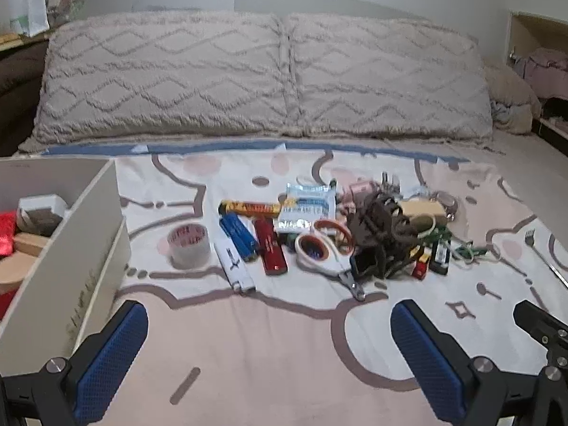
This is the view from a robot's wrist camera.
Tell which is farther away: the blanket at column 284, row 395 or the scissors at column 318, row 254.
Answer:
the scissors
Could you tell me whether the tape roll at column 189, row 248 would fit into a gap 8cm wide? Write 1 for yes and 0 for no.
Answer:
1
What is the distance between the camera and the white box at column 62, row 301 in centimeters?
Answer:
around 15.3cm
